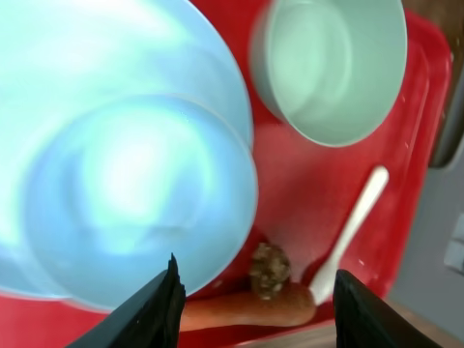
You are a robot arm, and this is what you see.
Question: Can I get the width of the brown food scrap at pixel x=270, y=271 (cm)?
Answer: 3.1 cm

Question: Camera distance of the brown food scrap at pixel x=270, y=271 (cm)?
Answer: 25.3 cm

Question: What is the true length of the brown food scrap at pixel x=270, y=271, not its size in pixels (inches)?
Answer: 1.7 in

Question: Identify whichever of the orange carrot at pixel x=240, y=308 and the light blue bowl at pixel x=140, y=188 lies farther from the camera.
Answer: the orange carrot

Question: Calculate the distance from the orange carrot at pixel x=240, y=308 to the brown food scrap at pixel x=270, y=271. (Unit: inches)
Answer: 1.5 in

